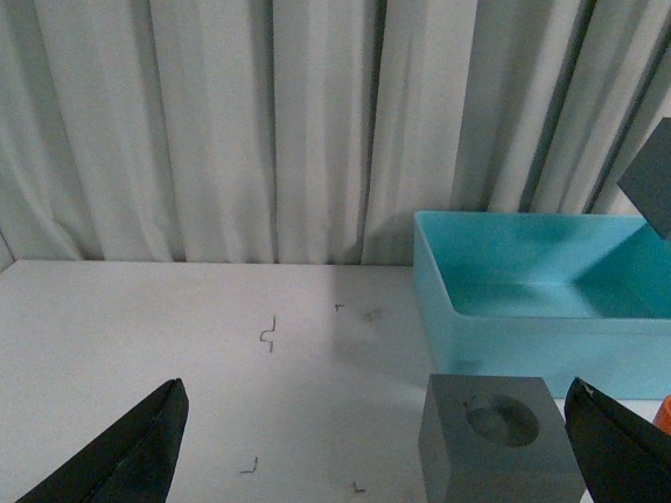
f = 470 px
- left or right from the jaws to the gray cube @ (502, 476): Right.
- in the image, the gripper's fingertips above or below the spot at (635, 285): Below.
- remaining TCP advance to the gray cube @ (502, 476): 11 centimetres.
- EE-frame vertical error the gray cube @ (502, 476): 18 centimetres down.
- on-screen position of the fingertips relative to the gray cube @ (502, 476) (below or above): Above.
